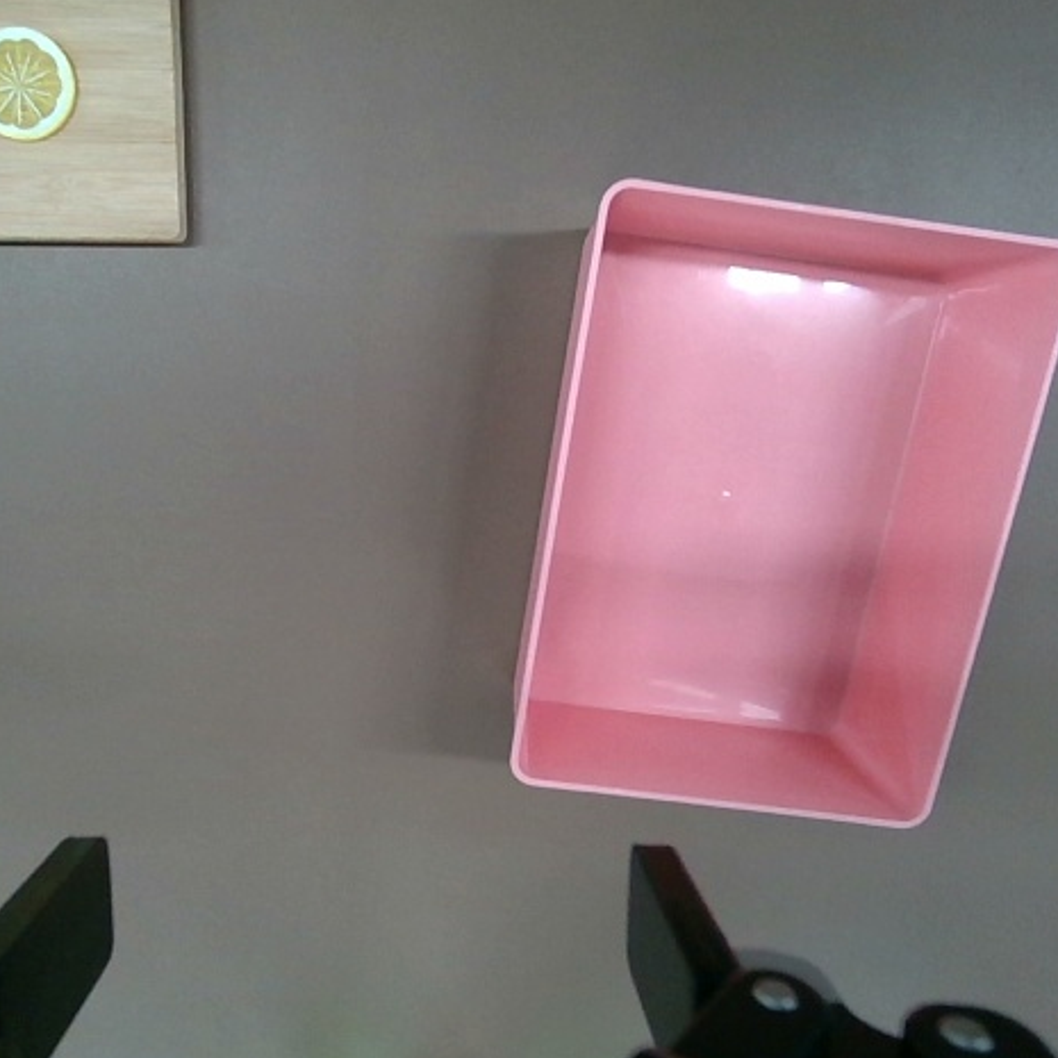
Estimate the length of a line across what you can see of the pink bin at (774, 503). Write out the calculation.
Physical size ~ 32.0 cm
Edge pixels: (745, 807), (840, 210)
Size in the image = sqrt((840 - 745)**2 + (807 - 210)**2) = 605 px
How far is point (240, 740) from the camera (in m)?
0.598
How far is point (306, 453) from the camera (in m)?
0.553
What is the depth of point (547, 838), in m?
0.613
